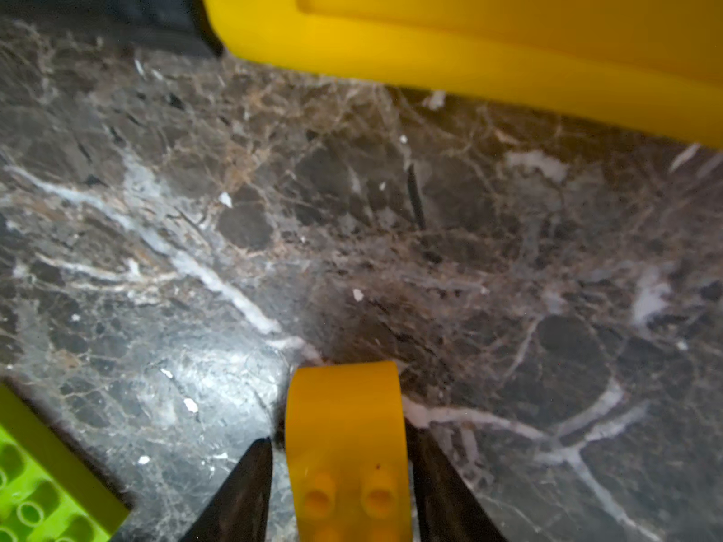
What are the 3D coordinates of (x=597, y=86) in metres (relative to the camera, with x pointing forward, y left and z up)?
(0.052, -0.037, 0.027)

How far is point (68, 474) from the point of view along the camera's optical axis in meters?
0.097

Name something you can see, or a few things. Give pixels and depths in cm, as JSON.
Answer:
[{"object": "small curved yellow lego", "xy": [345, 422], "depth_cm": 7.8}]

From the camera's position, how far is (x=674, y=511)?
99mm

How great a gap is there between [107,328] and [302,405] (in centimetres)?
7.1

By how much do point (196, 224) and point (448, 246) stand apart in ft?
0.243

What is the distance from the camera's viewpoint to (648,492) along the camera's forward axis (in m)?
0.098

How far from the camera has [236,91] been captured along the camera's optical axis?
0.082 metres

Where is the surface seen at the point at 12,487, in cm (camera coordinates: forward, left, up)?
(9.3, 12.0, -6.9)

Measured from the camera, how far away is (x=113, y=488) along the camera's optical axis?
0.104m

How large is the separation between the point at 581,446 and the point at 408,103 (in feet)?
0.353

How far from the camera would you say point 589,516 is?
0.100m

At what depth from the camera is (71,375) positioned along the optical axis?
97mm

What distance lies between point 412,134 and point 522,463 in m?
0.099

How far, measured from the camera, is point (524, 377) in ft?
0.306
